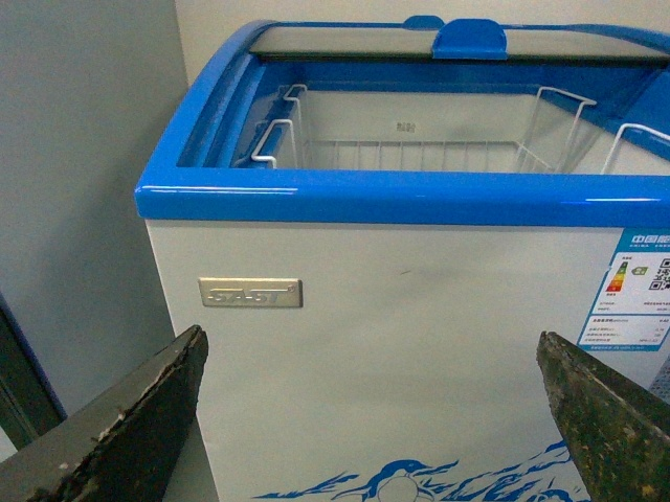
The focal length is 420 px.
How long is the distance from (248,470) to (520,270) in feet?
0.980

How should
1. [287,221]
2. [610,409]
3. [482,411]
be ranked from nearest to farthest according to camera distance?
1. [610,409]
2. [287,221]
3. [482,411]

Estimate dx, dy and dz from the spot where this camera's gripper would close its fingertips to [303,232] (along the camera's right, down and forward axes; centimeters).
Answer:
(-2.8, -3.6, 15.6)

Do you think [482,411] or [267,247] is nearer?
[267,247]

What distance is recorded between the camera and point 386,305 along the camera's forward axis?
0.934 ft

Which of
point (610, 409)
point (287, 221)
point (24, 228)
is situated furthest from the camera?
point (24, 228)

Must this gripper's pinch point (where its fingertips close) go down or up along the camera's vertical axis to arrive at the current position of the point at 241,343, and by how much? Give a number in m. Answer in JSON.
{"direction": "down", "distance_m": 0.042}

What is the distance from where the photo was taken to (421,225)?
0.830 ft

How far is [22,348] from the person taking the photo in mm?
447

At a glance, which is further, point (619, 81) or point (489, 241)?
point (619, 81)

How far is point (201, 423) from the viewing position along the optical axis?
1.151 feet

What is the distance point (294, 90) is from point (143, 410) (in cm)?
59.0

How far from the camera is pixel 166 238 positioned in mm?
262

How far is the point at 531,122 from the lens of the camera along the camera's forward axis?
2.263 ft

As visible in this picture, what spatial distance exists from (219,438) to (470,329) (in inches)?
9.17

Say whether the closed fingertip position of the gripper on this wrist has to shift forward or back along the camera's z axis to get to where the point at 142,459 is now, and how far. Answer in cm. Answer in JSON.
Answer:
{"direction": "back", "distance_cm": 2.8}

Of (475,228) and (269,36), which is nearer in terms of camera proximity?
(475,228)

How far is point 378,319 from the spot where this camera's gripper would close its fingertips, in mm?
191

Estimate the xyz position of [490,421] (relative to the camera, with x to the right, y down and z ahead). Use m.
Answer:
(0.128, 0.136, 0.343)

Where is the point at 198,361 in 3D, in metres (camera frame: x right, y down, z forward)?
(-0.031, 0.024, 0.095)

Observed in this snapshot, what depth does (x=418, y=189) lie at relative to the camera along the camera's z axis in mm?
240

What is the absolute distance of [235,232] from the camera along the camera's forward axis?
25.9 centimetres

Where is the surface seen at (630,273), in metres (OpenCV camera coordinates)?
(0.192, 0.011, 0.269)

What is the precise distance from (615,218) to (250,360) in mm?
258

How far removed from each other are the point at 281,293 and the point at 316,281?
0.026 m

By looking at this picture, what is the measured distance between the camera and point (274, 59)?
1.483 ft

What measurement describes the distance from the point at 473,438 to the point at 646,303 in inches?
6.71
